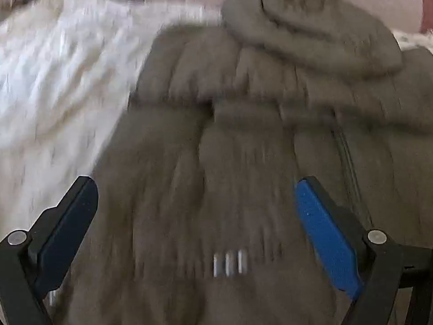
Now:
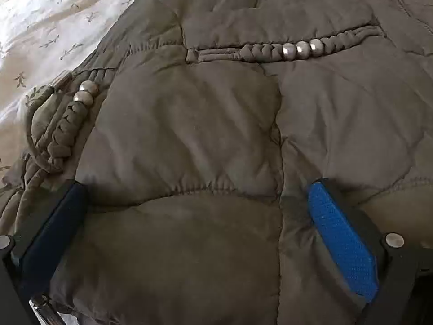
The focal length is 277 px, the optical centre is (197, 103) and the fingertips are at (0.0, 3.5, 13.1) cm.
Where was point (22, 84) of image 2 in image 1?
out of view
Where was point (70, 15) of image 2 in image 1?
[34, 146]
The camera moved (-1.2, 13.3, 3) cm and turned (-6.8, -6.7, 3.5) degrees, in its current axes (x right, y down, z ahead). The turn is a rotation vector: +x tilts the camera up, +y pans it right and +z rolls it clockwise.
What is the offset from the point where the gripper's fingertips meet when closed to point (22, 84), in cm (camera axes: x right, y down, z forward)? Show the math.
In image 1: out of view, so can't triangulate
Estimated depth ≈ 20.4 cm
Right of the camera ≈ -15.1 cm
Down from the camera ≈ -1.6 cm
From the fingertips = (right, down, depth) - fingertips = (-15.1, -1.6, 20.4) - (0.0, 3.5, 13.1) = (-15.1, -5.1, 7.3) cm
Between the fingers? no
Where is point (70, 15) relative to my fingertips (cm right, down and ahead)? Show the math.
In image 1: (34, 146)
Lens distortion: too large to triangulate
Estimated depth ≈ 29.5 cm
Right of the camera ≈ -15.3 cm
Down from the camera ≈ -10.5 cm
From the fingertips = (right, down, depth) - fingertips = (-15.3, -10.5, 29.5) - (0.0, 3.5, 13.1) = (-15.3, -14.0, 16.4) cm
Between the fingers? no
